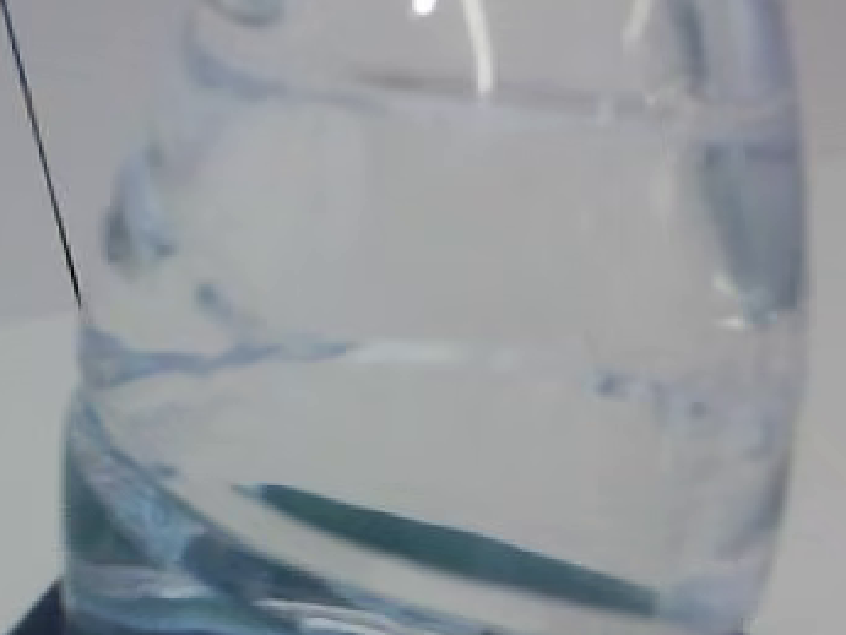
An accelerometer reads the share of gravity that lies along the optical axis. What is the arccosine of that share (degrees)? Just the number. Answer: 63
